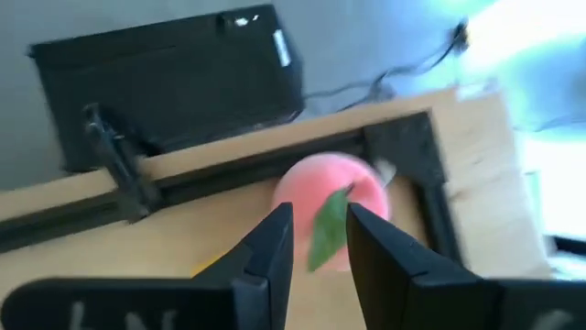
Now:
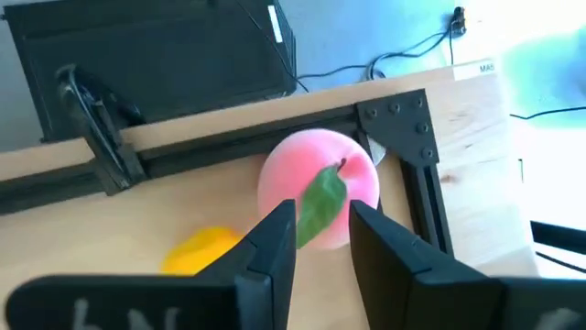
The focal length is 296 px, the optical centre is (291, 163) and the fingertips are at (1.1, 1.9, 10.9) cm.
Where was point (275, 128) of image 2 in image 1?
[286, 153]
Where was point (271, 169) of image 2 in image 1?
[283, 193]
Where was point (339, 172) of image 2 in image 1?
[349, 195]
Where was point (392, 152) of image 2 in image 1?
[401, 172]
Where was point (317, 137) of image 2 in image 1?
[326, 162]
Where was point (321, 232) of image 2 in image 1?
[333, 255]
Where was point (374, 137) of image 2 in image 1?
[382, 157]
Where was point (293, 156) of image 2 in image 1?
[304, 180]
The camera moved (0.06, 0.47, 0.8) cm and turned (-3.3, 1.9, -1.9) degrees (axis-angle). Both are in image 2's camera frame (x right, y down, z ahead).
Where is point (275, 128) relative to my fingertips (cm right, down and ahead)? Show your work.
Same point in image 1: (286, 153)
Lens distortion: small
With the camera's turn undone = (286, 153) rotated by (3.3, -1.9, 1.9) degrees = (277, 136)
Parallax in y = 136 - 128 = 8 px, too small to triangulate
Depth: about 20.4 cm
Right of the camera = (x - centre x) * depth / focal length = (275 - 291) * 20.4 / 296 = -1.1 cm
Down from the camera = (y - centre y) * depth / focal length = (128 - 163) * 20.4 / 296 = -2.4 cm
Offset = (right, down, depth) - fingertips = (-1.1, -2.4, 20.4) - (1.1, 1.9, 10.9) = (-2.2, -4.3, 9.5) cm
If I closed now, would that point be between the fingertips? no
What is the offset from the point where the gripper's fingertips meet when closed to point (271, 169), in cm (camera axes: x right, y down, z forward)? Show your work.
Same point in image 1: (283, 193)
Lens distortion: small
With the camera's turn undone = (283, 193) rotated by (3.3, -1.9, 1.9) degrees = (273, 175)
Parallax in y = 175 - 169 = 6 px, too small to triangulate
Depth: about 17.2 cm
Right of the camera = (x - centre x) * depth / focal length = (271 - 291) * 17.2 / 296 = -1.2 cm
Down from the camera = (y - centre y) * depth / focal length = (169 - 163) * 17.2 / 296 = 0.3 cm
Offset = (right, down, depth) - fingertips = (-1.2, 0.3, 17.2) - (1.1, 1.9, 10.9) = (-2.3, -1.6, 6.3) cm
If I closed now, would that point be between the fingertips? no
